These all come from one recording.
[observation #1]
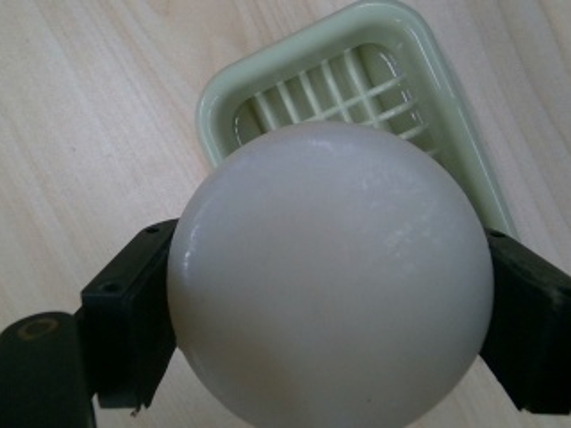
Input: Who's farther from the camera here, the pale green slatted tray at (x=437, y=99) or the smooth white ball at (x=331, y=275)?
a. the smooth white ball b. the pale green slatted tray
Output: b. the pale green slatted tray
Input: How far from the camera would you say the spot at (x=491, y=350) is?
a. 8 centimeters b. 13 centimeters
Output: a. 8 centimeters
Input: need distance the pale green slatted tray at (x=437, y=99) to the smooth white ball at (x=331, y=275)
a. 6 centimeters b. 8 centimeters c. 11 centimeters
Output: b. 8 centimeters
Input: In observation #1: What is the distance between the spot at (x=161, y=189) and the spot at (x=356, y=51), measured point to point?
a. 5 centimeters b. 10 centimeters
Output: b. 10 centimeters
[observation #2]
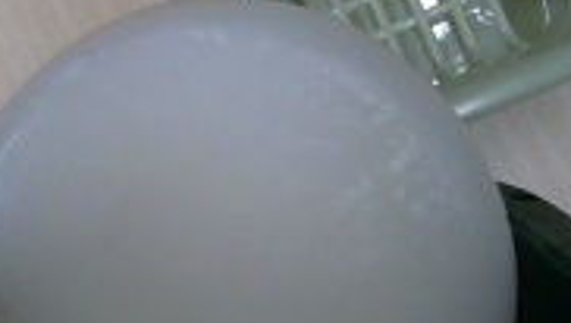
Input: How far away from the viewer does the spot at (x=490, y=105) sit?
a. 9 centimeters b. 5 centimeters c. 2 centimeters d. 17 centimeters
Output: d. 17 centimeters
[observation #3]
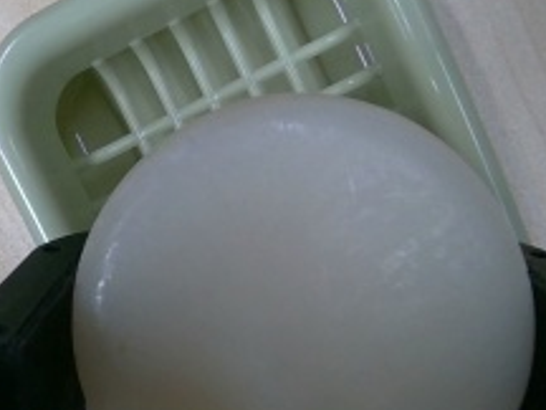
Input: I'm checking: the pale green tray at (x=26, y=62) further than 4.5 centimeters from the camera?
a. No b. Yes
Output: b. Yes
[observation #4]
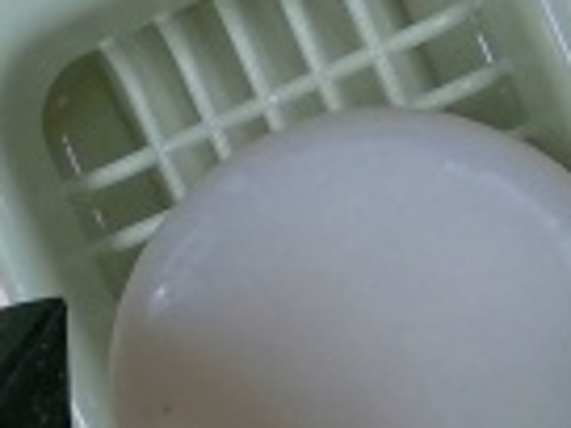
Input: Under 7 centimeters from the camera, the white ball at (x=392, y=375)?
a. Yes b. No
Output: b. No
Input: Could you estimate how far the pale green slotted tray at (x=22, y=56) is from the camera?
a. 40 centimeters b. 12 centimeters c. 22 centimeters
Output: b. 12 centimeters
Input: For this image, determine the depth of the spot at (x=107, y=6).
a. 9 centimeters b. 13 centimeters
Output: b. 13 centimeters
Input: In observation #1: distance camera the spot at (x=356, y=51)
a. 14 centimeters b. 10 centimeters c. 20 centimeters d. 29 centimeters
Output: a. 14 centimeters
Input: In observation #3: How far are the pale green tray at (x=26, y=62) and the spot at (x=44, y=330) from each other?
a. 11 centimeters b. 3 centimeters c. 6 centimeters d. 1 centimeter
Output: c. 6 centimeters
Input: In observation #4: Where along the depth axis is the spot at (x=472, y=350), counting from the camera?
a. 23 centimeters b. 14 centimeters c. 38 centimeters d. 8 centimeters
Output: d. 8 centimeters
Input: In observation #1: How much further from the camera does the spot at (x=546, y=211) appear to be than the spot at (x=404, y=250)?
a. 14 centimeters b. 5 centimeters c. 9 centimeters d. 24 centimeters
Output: c. 9 centimeters
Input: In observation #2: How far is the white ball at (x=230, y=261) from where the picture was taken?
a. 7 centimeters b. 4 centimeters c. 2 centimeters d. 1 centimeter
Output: a. 7 centimeters
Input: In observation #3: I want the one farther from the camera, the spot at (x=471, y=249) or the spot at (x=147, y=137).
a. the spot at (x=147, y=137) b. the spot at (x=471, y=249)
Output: a. the spot at (x=147, y=137)
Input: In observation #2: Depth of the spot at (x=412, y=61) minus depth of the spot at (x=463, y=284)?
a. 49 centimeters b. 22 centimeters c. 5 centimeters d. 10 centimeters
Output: d. 10 centimeters
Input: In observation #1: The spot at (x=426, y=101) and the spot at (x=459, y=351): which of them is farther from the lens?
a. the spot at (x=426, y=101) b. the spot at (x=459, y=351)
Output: a. the spot at (x=426, y=101)
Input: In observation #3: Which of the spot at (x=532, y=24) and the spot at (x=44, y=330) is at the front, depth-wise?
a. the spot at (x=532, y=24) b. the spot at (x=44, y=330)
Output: b. the spot at (x=44, y=330)
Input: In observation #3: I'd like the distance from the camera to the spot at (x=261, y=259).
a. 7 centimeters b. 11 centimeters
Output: a. 7 centimeters
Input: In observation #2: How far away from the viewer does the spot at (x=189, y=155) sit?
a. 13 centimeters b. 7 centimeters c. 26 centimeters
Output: b. 7 centimeters
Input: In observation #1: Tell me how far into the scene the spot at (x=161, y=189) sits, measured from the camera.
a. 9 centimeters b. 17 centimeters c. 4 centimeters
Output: b. 17 centimeters
